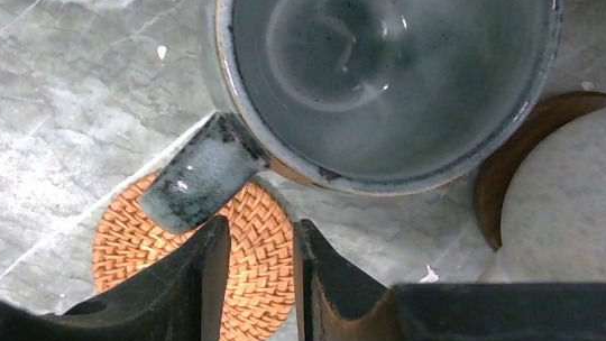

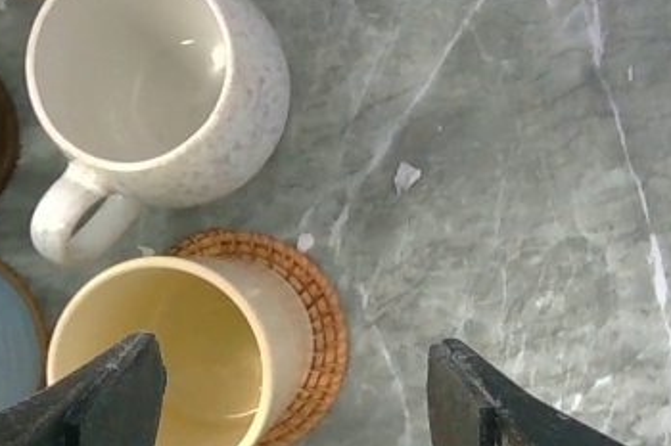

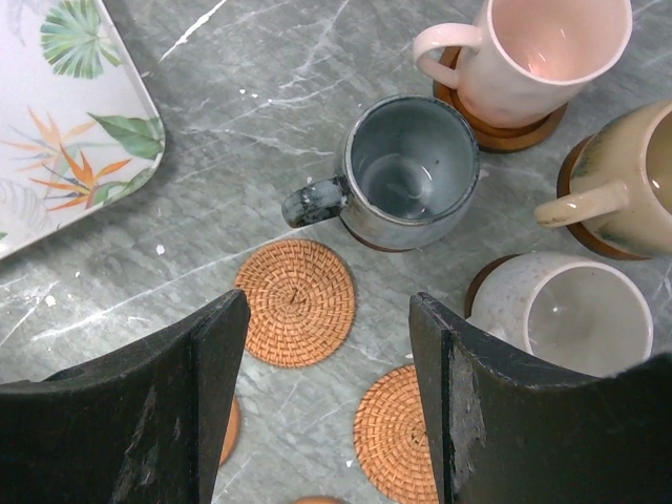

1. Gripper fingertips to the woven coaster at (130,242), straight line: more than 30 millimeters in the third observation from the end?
yes
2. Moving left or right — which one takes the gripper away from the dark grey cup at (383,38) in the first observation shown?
left
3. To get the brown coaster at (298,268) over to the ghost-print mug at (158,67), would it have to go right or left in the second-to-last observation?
left
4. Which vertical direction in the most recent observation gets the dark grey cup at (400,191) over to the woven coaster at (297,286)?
down
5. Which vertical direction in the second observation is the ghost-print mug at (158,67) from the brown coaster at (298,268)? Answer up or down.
up
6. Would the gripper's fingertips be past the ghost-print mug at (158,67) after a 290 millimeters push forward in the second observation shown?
yes
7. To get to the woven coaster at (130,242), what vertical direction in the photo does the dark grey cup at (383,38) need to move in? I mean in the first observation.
down
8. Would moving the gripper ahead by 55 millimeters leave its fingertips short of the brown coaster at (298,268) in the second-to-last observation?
yes
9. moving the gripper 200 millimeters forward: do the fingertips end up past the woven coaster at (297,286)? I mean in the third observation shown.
yes
